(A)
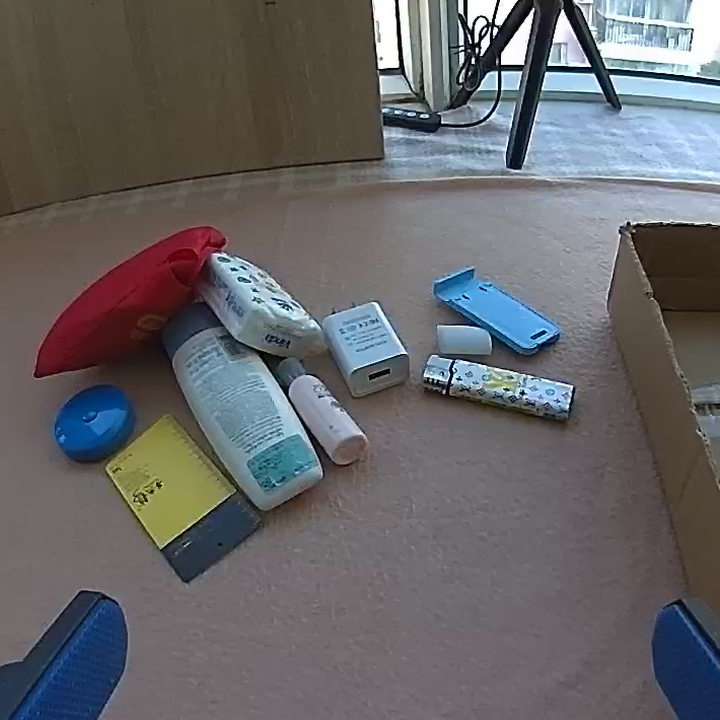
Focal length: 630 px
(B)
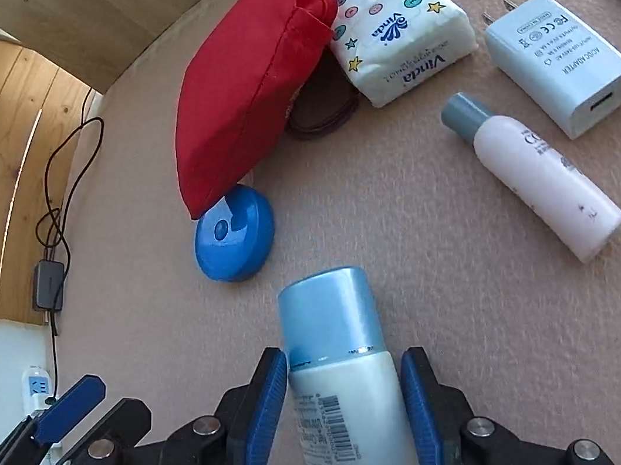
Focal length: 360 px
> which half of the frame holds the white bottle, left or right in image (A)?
left
